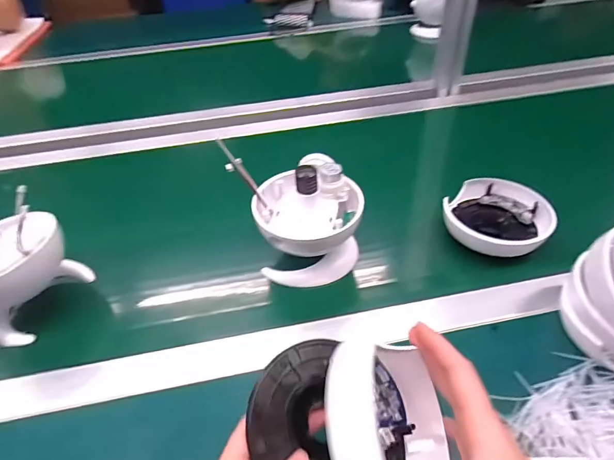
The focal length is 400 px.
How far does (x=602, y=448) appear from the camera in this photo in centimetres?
30.0

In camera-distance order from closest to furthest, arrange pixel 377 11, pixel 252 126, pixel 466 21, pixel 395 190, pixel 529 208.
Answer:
pixel 529 208, pixel 466 21, pixel 252 126, pixel 395 190, pixel 377 11

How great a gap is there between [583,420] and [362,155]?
2.573ft

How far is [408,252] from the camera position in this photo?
110.9cm

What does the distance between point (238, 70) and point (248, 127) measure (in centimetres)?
90.4

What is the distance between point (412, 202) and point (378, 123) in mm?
222

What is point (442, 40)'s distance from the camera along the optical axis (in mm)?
719

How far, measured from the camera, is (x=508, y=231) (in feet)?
1.60

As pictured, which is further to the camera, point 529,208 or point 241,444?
point 529,208

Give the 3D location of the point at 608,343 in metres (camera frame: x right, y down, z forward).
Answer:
(0.253, 0.096, 0.338)

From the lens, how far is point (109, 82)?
4.996 feet

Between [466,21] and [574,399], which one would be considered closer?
[574,399]

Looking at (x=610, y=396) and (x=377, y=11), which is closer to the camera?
(x=610, y=396)

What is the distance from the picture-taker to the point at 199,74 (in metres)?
1.62

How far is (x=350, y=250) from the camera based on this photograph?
47.5cm

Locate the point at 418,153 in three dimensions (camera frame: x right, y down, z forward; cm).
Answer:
(26.2, -18.0, 94.3)

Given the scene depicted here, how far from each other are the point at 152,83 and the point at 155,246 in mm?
1117

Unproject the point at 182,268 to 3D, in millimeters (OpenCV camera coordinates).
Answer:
(-231, 72, 745)

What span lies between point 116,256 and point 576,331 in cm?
65.8

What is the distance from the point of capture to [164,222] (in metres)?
0.74

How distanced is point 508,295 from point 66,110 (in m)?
1.59

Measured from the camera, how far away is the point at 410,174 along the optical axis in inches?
38.85

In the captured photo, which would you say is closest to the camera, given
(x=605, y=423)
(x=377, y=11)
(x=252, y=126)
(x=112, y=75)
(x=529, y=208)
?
(x=605, y=423)
